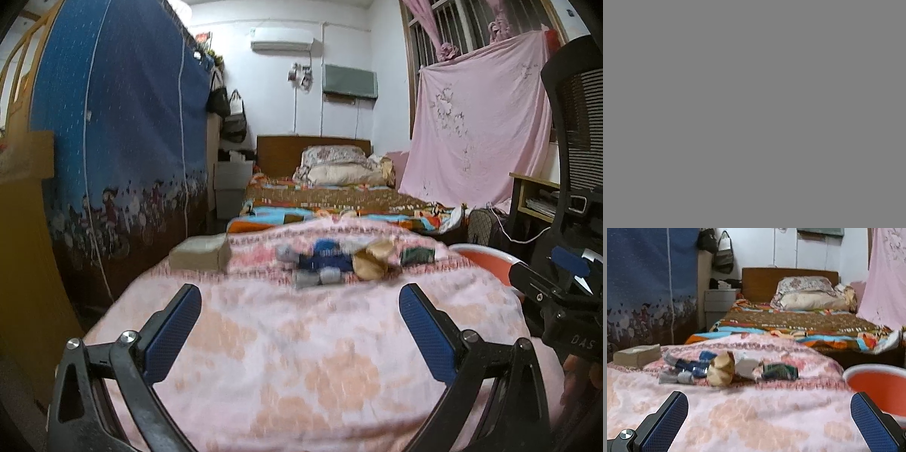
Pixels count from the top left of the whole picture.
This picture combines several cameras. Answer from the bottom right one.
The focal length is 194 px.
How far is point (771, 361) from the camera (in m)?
0.432
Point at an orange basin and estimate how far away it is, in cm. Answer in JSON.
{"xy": [894, 399], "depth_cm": 46.1}
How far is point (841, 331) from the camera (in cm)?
126.1
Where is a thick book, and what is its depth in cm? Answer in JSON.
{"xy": [637, 356], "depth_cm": 38.4}
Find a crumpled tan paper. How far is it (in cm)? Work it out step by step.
Location: (723, 368)
Edges: (720, 353), (720, 387)
Size in the image = 387 − 353 = 34 px
Real size ≈ 5.6 cm
Distance = focal length × real size / size in the image = 194 × 5.6 / 34 = 32.0 cm
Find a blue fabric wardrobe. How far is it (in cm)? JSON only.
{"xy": [621, 268], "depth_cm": 76.6}
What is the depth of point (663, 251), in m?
1.176
